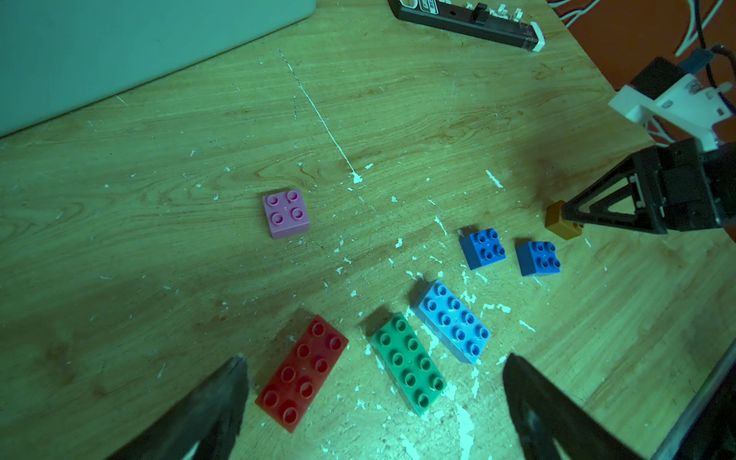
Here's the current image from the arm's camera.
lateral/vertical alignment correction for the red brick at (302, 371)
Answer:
49 mm to the left, 81 mm down
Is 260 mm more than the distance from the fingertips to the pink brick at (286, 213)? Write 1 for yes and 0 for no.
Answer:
1
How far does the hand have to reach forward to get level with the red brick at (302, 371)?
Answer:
55 mm
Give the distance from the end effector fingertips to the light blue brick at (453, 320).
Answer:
149 mm
